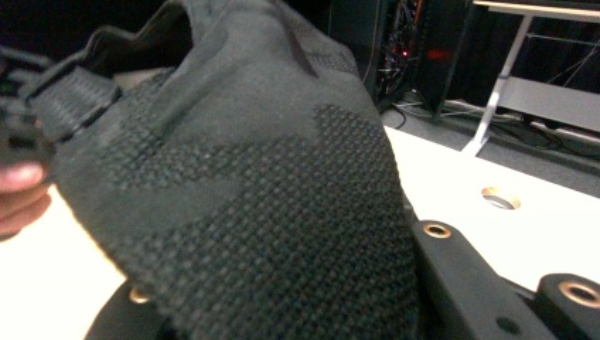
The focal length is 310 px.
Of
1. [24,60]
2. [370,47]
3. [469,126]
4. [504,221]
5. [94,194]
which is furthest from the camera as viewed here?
[469,126]

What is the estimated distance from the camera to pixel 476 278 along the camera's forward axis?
0.062 meters

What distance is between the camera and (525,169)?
1518 mm

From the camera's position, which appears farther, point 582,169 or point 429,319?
point 582,169

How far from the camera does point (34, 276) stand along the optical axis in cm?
31.5

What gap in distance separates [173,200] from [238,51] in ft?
0.132

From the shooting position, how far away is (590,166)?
60.41 inches

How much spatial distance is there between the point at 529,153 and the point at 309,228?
1991 millimetres

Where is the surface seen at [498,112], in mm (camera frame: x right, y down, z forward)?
(1206, -345, 1848)

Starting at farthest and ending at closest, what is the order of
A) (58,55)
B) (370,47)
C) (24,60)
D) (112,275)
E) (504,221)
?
1. (370,47)
2. (58,55)
3. (504,221)
4. (112,275)
5. (24,60)

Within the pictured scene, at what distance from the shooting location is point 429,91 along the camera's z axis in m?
1.774

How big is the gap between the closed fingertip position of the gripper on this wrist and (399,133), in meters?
0.492

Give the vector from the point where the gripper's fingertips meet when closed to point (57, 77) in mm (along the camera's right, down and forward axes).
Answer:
(-133, -54, 44)

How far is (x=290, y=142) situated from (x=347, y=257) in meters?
0.027

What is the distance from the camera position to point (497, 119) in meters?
1.896

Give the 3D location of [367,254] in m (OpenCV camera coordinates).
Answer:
(0.014, 0.018, 0.065)

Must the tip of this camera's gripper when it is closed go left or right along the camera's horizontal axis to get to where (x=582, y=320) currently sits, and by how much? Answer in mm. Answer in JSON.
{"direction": "right", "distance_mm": 42}

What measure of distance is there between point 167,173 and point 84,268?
13.75 inches

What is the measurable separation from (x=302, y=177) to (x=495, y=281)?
0.143ft

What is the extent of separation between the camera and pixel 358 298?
6.1cm

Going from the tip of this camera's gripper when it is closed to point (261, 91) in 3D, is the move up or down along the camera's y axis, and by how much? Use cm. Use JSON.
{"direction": "up", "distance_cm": 2.5}

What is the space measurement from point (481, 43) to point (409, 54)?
15.54 inches

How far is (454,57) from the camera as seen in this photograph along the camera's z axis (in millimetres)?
1476

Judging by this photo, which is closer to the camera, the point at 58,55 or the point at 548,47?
the point at 58,55

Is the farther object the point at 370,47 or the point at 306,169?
the point at 370,47

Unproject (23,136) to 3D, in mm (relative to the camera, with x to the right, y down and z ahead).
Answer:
(-118, -14, 131)

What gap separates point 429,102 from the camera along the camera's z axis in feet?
5.810
